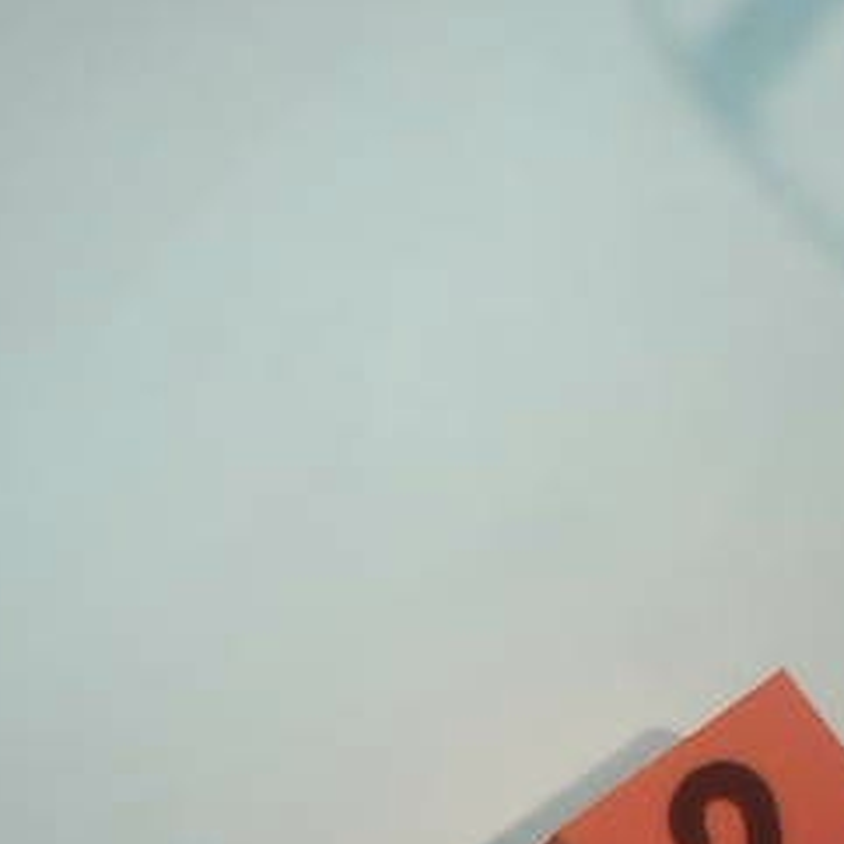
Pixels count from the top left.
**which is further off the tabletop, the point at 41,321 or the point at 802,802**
The point at 802,802

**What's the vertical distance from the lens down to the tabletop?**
303 mm

